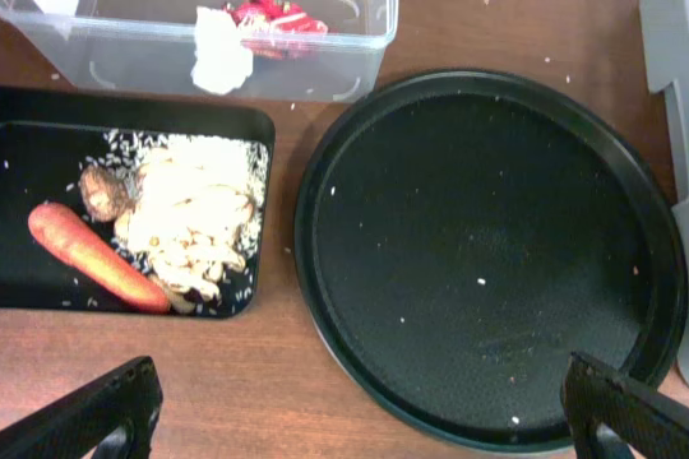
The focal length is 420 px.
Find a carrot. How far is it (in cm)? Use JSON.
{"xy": [61, 231], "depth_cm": 31.6}
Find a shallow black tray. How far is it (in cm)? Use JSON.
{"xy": [27, 131], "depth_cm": 37.6}
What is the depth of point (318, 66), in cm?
36.6
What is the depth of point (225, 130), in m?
0.389
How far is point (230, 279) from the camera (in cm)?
35.0
